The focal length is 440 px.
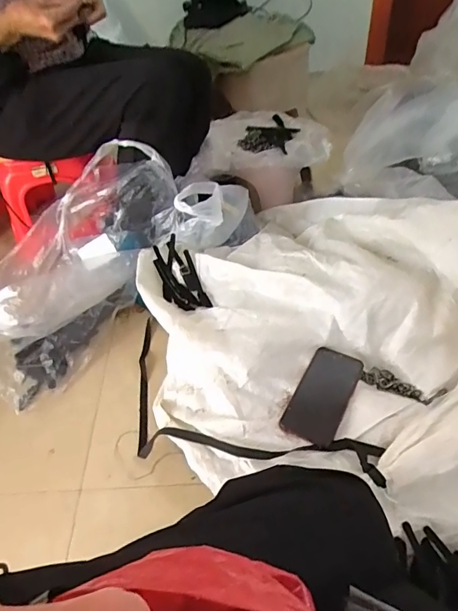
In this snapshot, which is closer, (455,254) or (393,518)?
(393,518)

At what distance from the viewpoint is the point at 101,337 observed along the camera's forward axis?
959mm

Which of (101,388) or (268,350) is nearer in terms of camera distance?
(268,350)

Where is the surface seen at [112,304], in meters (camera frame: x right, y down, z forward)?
(-0.264, -0.002, 1.006)

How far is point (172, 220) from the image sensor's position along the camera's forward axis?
952 mm

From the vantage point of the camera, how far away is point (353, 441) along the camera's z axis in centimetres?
60.9

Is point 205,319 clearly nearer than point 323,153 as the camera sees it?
Yes

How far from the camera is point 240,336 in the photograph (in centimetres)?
70.8

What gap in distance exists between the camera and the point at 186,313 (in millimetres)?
803

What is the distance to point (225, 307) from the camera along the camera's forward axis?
776 mm

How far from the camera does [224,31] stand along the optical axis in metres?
1.322

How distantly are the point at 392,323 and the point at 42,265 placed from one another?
2.379 feet

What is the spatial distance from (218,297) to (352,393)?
0.956 feet

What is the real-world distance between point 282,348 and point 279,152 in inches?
23.06

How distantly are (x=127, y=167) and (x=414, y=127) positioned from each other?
767mm

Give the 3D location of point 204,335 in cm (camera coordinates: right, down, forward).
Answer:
(-4.0, 4.8, 70.3)

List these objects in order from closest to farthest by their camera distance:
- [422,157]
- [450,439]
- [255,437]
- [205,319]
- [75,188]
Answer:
[450,439] < [255,437] < [205,319] < [75,188] < [422,157]

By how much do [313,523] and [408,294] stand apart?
46.8 cm

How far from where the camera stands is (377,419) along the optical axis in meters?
0.626

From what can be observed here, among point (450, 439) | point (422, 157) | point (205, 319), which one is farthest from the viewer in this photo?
point (422, 157)

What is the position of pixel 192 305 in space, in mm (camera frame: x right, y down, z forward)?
(-68, -1, 820)

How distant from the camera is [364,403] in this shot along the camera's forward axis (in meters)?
0.646

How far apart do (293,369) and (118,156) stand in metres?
0.543
